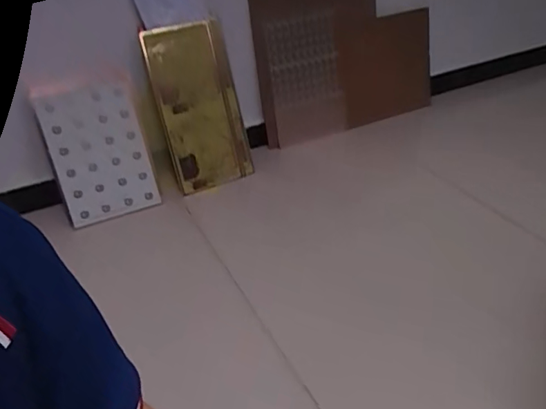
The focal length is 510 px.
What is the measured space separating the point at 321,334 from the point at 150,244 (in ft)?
1.861

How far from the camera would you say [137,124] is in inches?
62.36

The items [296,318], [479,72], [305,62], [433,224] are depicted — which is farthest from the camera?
[479,72]

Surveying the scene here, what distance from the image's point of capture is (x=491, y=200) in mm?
1433

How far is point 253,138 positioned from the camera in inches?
71.74

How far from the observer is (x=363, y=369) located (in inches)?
51.39

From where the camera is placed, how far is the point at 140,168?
1597 mm

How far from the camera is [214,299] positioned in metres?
1.389

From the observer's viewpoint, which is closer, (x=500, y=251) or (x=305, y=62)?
(x=500, y=251)

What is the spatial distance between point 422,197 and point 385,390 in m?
0.594

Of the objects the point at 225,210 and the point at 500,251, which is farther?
the point at 225,210

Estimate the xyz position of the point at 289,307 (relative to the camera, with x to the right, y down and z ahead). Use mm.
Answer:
(45, 282, 1396)

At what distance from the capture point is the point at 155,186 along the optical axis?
5.282ft

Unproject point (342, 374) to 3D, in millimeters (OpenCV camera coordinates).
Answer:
(182, 445, 1331)

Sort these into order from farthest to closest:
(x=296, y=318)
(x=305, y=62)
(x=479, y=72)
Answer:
(x=479, y=72), (x=305, y=62), (x=296, y=318)

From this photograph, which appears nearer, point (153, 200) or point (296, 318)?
point (296, 318)

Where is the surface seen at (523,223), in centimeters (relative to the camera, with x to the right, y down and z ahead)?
(69.3, 5.3, 140.3)

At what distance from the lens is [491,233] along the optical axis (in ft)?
4.803

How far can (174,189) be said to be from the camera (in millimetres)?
1638

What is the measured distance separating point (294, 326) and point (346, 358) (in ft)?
0.529

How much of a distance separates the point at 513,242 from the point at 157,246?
103.4cm

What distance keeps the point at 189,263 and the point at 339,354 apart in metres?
0.488

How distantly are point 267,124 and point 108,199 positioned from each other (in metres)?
0.645
